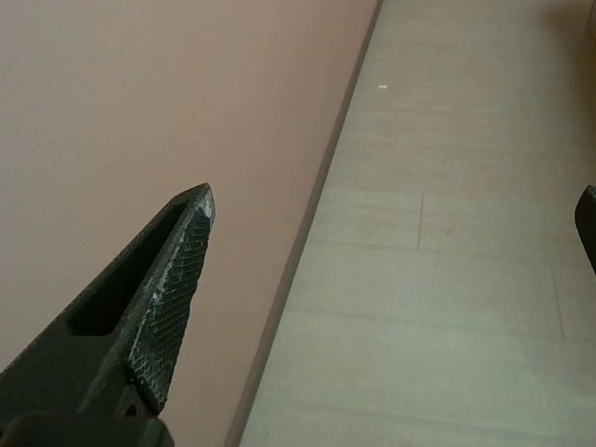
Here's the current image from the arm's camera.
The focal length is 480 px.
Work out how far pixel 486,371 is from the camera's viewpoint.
around 81.2 cm
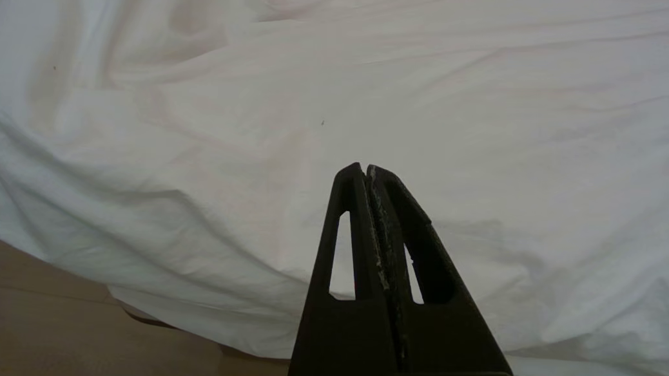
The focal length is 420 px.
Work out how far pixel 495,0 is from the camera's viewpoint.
around 45.5 cm
